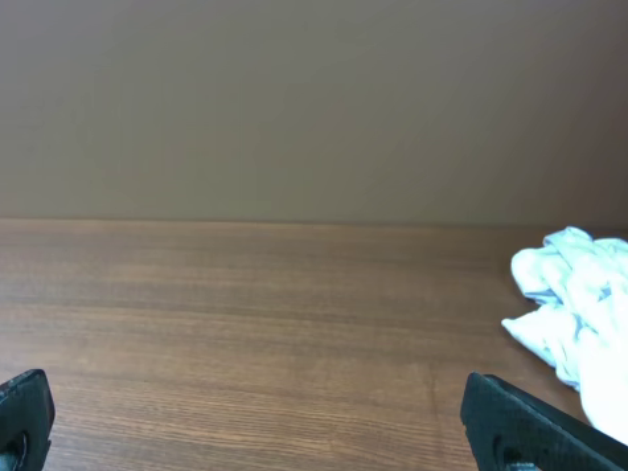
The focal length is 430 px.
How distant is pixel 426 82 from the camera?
0.541 meters

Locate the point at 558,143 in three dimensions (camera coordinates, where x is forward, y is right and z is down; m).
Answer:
(0.570, 0.303, -0.115)

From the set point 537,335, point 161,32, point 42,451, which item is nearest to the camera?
point 42,451

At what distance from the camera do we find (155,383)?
0.344 m

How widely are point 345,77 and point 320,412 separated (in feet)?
1.295

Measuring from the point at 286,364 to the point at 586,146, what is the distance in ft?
1.543

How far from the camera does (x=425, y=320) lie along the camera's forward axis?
1.412 feet

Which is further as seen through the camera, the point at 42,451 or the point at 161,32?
the point at 161,32

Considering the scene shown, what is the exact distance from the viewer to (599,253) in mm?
455

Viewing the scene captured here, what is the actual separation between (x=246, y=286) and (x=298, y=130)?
0.737 feet

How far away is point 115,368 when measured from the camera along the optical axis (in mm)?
357

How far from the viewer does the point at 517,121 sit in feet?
1.833

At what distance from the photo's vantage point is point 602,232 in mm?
610

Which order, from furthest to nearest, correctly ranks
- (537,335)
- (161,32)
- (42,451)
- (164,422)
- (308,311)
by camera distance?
(161,32), (308,311), (537,335), (164,422), (42,451)

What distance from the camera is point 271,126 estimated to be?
570 millimetres

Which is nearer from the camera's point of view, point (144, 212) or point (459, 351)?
point (459, 351)

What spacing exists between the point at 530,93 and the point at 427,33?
145mm

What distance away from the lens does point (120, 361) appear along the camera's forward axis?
0.364 m

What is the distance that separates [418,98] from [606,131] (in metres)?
0.231

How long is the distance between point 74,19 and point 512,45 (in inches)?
21.13

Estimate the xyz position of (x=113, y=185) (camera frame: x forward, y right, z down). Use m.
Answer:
(0.618, -0.304, -0.075)

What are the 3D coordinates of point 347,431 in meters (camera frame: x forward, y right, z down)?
(0.310, 0.023, 0.140)

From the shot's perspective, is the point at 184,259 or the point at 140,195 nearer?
the point at 184,259
